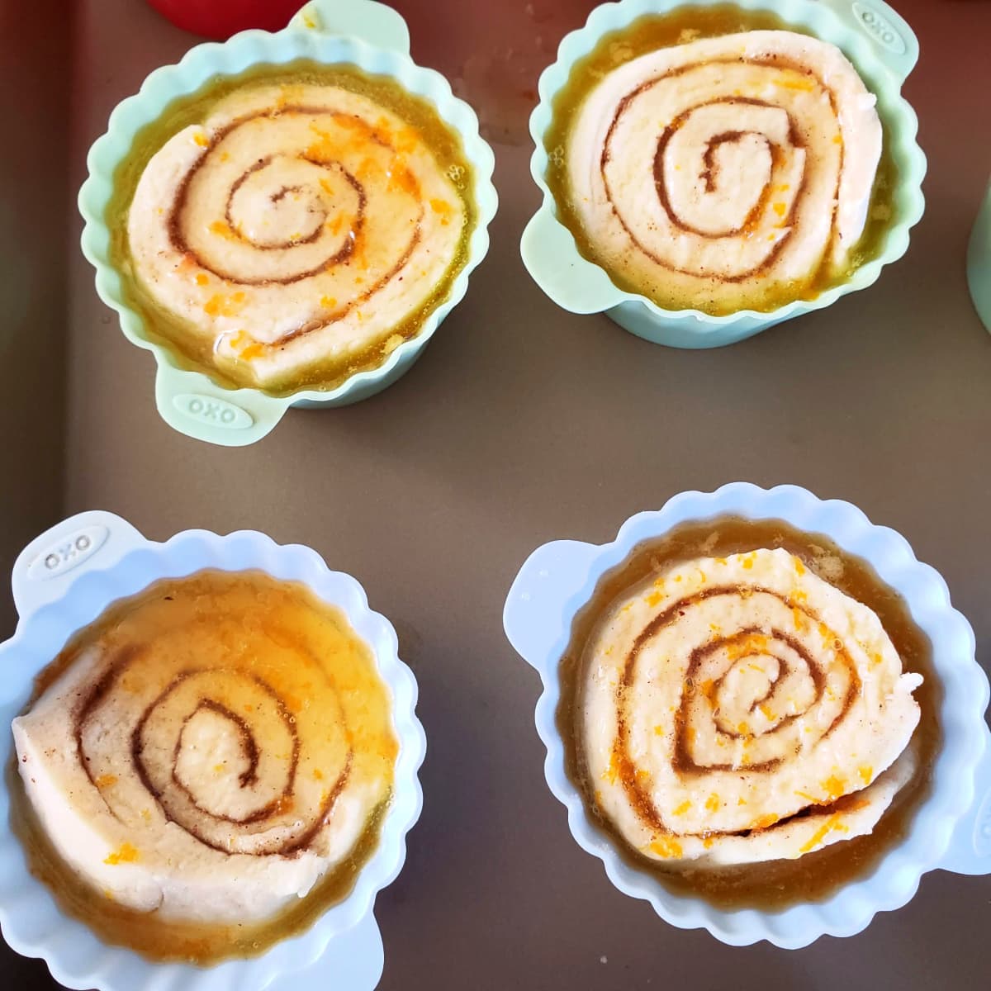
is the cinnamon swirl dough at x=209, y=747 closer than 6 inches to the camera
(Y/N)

N

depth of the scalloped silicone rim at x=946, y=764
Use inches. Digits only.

10.4

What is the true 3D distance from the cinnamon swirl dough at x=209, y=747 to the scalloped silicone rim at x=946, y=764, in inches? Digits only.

4.8

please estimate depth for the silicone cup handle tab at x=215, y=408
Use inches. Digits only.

10.3

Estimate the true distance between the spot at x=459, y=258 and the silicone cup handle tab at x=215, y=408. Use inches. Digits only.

2.0

